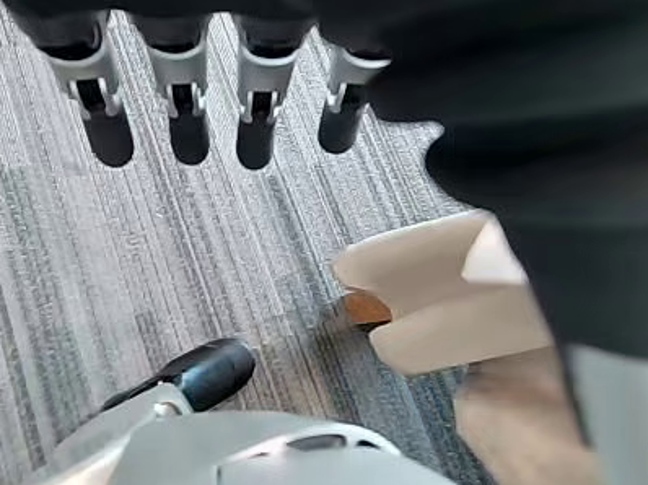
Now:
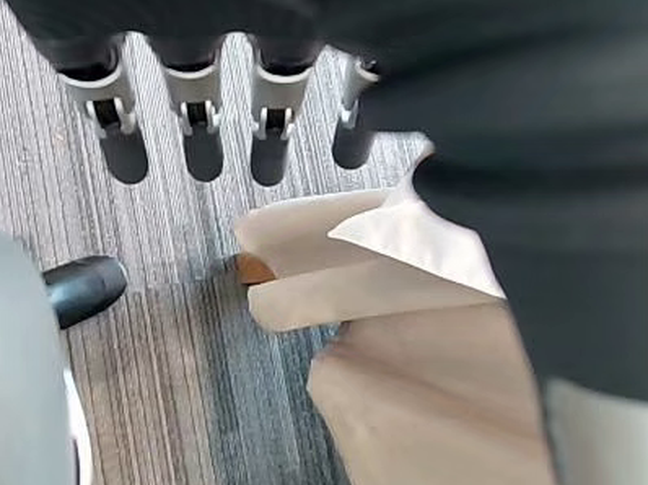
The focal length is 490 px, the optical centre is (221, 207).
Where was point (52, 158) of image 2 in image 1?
[156, 236]
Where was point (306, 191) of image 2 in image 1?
[402, 220]
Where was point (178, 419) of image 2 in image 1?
hidden
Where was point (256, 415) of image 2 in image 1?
hidden
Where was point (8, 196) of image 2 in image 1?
[125, 278]
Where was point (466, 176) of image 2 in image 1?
on the gripper
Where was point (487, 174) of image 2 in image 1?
on the gripper
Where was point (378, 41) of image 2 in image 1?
on the gripper
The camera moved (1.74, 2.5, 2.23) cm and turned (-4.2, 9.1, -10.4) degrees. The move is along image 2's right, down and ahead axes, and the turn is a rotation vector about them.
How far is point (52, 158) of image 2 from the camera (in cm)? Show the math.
Same point in image 1: (156, 236)
Lens distortion: small
With the camera's turn undone = (156, 236) rotated by (4.2, -9.1, 10.4) degrees = (74, 181)
Parallax in y = 181 - 158 = 23 px
Pixels from centre = 181 - 207 = -26 px
Depth = (focal length * move down - pixels from centre * move ahead) / parallax = (490 * 2.5 - (-26) * 2.23) / 23 = (1225 - (-57.98)) / 23 = 1282.98 / 23 = 55.8 cm
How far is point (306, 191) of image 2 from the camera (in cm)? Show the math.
Same point in image 1: (402, 220)
Lens distortion: small
With the camera's turn undone = (402, 220) rotated by (4.2, -9.1, 10.4) degrees = (316, 209)
Parallax in y = 209 - 191 = 18 px
Pixels from centre = 209 - 207 = 2 px
Depth = (focal length * move down - pixels from centre * move ahead) / parallax = (490 * 2.5 - 2 * 2.23) / 18 = (1225 - 4.46) / 18 = 1220.54 / 18 = 67.8 cm
